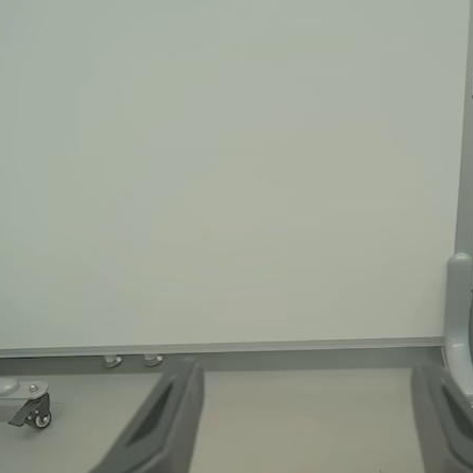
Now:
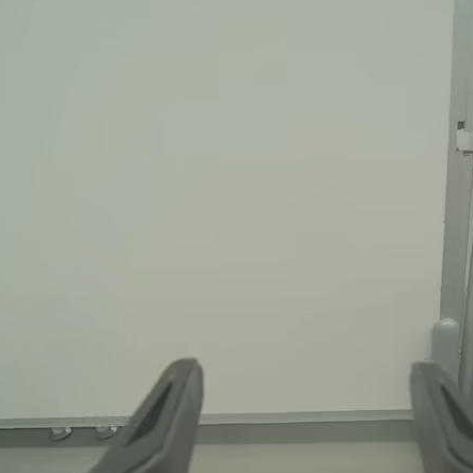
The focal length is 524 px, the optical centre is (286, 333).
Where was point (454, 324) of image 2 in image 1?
[467, 258]
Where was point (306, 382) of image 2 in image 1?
[333, 312]
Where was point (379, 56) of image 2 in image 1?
[403, 10]
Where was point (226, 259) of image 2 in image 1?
[263, 200]
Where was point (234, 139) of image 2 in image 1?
[271, 88]
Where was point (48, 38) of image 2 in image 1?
out of view
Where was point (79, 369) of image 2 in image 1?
[130, 302]
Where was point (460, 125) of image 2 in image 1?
out of view
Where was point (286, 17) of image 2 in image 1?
out of view
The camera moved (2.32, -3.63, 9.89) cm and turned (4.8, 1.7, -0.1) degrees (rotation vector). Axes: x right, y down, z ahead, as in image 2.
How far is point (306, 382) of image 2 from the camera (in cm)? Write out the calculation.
In image 1: (333, 312)
Lens distortion: small
Without the rotation = (333, 312) rotated by (-4.8, -1.7, 0.1) degrees = (317, 356)
Parallax in y = 356 - 382 = -26 px
Pixels from centre = 356 - 333 = 23 px
Depth = (focal length × move down - pixels from centre × move ahead) / parallax = (524 × (-3.63) - 23 × 9.89) / (-26) = (-1902.12 - 227.47) / (-26) = -2129.59 / (-26) = 81.9 cm
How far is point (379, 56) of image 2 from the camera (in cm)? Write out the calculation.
In image 1: (403, 10)
Lens distortion: too large to triangulate
Depth ≈ 59.6 cm
